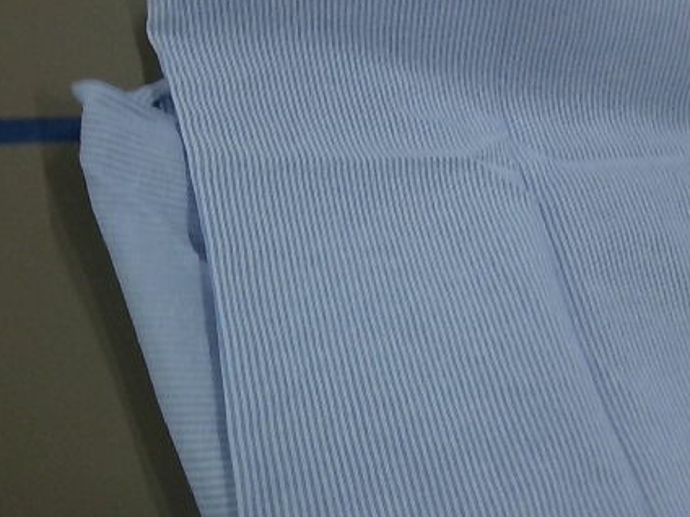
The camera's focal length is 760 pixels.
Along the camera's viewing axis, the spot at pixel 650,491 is 24.0 cm out.
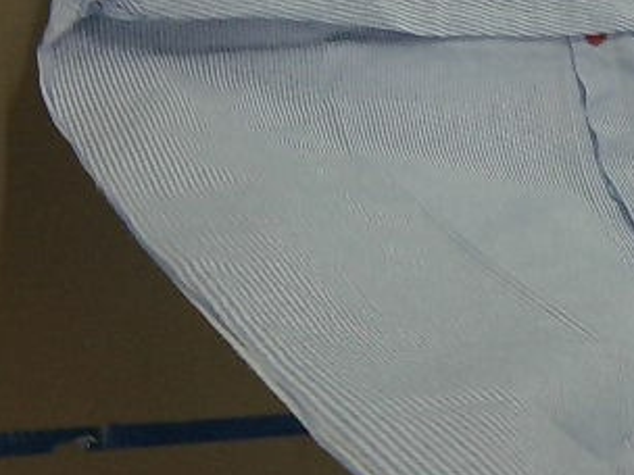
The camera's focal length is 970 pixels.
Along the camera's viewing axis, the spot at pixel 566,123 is 48.5 cm out.
